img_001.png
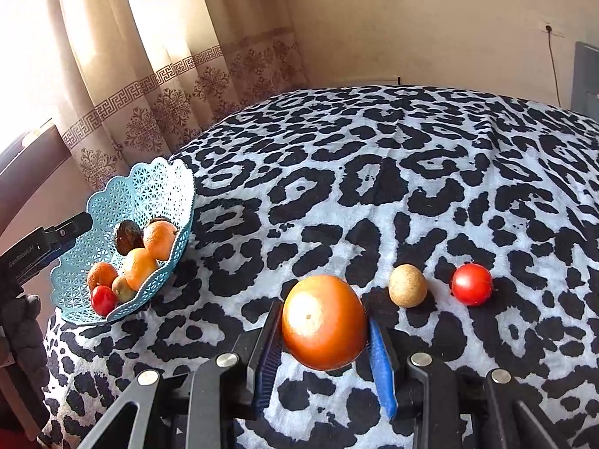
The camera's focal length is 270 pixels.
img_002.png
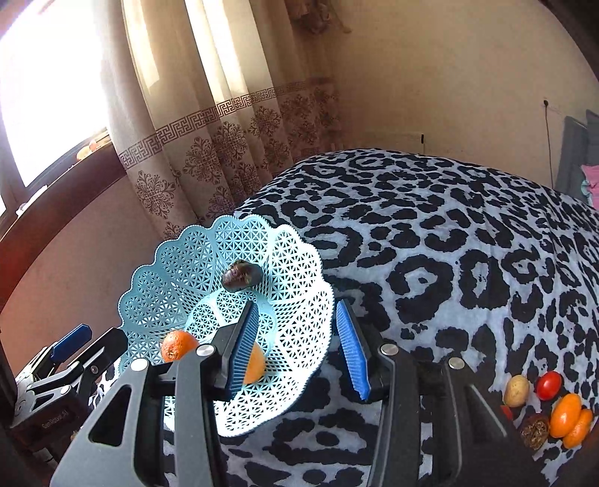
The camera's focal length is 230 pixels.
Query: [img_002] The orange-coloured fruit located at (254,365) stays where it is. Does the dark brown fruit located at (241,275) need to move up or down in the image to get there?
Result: Down.
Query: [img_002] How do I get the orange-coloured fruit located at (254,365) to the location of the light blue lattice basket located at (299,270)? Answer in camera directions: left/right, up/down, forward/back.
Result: Right 3.6 centimeters, then up 7.3 centimeters, then forward 5.0 centimeters.
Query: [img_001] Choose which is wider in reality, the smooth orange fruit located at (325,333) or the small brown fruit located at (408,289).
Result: The smooth orange fruit.
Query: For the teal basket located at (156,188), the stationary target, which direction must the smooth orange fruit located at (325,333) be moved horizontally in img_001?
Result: Left.
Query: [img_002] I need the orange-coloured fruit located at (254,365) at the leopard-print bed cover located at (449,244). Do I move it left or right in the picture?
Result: Right.
